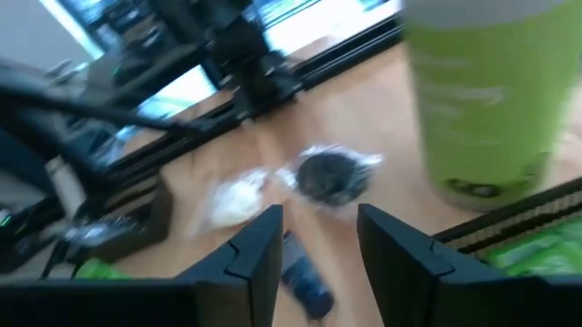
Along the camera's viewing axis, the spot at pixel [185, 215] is 430 mm out.
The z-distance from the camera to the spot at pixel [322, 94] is 502 mm.
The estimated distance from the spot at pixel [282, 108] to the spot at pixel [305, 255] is 294 mm.
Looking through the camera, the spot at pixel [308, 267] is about 281 mm away.
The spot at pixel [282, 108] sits 522 mm from the camera.
